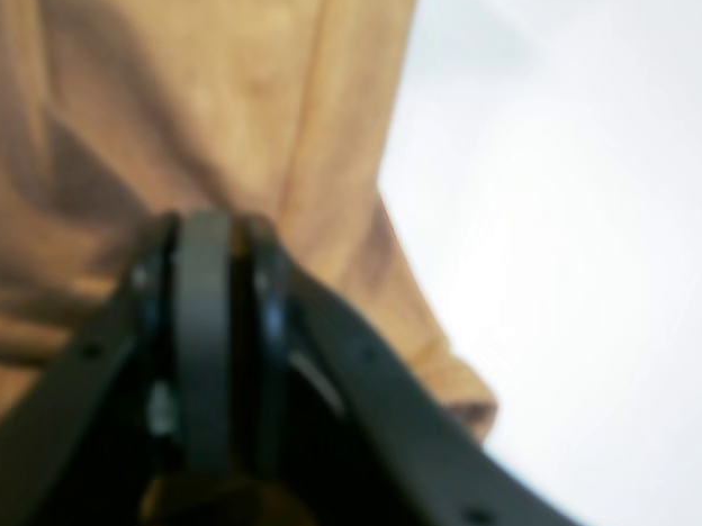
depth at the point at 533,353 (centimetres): 15.4
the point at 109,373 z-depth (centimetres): 7.4
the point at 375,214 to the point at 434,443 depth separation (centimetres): 6.5
